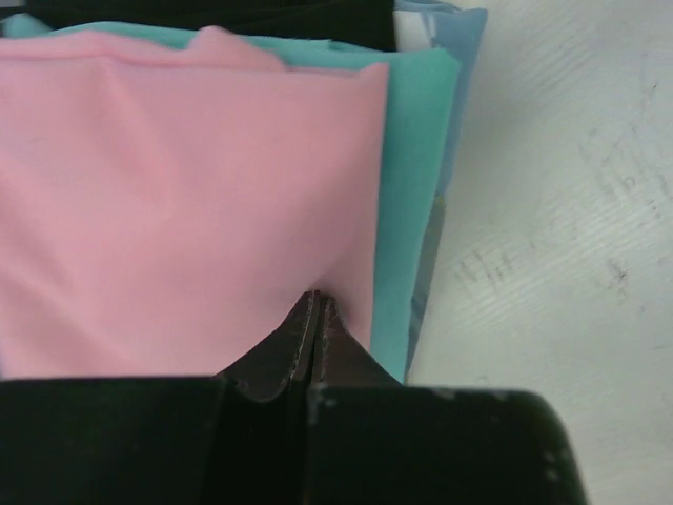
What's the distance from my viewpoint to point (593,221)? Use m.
roughly 0.203 m

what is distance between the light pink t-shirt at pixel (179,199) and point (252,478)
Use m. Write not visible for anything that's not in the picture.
roughly 0.124 m

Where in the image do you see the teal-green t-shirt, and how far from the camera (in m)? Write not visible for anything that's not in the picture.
(415,189), 0.147 m

